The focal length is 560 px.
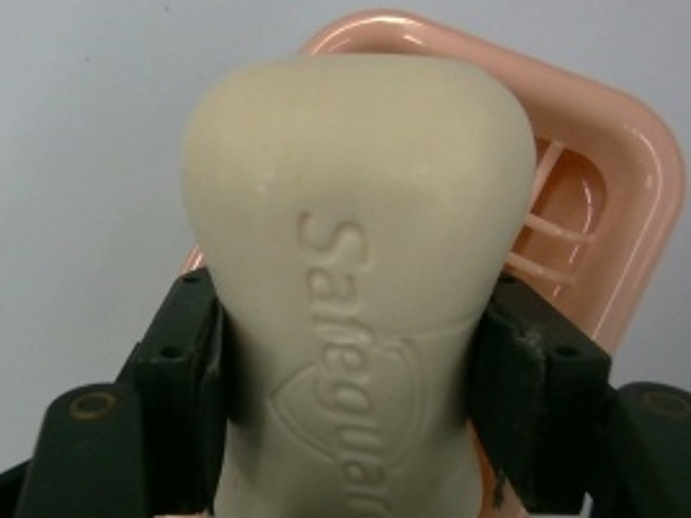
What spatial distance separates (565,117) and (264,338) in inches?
3.19

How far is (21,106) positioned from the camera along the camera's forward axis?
0.553 feet

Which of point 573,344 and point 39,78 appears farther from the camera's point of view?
point 39,78

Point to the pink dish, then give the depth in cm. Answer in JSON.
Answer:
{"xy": [643, 179], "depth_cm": 11.4}

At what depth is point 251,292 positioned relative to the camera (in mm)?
77

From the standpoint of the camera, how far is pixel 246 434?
0.09 m

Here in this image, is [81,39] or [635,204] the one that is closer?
[635,204]

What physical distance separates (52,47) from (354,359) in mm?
156

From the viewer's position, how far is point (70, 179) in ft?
0.53

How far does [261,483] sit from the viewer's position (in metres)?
0.09

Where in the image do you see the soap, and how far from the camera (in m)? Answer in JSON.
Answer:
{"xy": [359, 307], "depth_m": 0.075}

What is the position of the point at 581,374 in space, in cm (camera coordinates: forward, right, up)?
(7.2, 2.9, -1.4)

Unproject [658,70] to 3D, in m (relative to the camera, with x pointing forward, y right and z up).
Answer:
(0.147, 0.078, 0.047)

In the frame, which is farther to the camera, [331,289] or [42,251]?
[42,251]

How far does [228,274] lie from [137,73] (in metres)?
0.11

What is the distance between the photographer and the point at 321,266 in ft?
0.24

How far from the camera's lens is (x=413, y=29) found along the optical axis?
12.3cm

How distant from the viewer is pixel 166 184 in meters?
0.16

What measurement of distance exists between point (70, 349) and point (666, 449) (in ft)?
0.48
